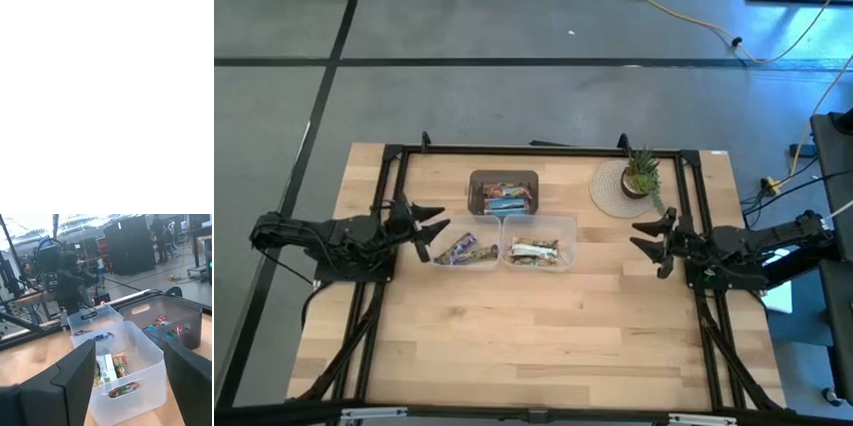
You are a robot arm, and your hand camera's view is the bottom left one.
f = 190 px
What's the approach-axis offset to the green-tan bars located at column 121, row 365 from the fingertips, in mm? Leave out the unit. 229
